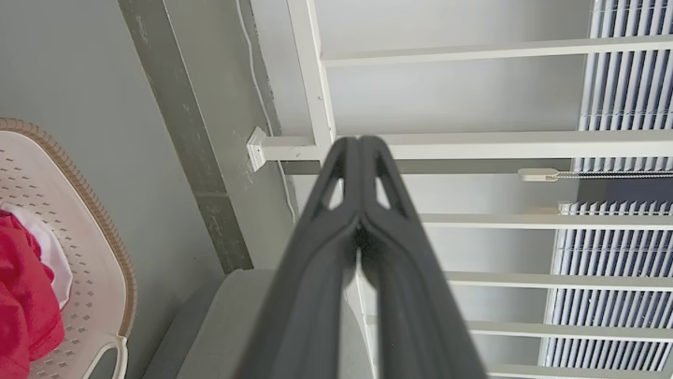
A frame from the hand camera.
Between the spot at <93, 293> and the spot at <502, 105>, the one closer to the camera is the spot at <93, 293>.
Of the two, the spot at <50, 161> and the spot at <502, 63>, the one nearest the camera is the spot at <50, 161>.
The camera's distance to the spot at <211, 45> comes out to 80.7 centimetres.
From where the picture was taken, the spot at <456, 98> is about 106.7 centimetres away.
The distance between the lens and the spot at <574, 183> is 103.0 centimetres.
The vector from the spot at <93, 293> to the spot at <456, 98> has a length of 84.3 centimetres.
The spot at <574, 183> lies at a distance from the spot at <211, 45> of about 83.2 centimetres.
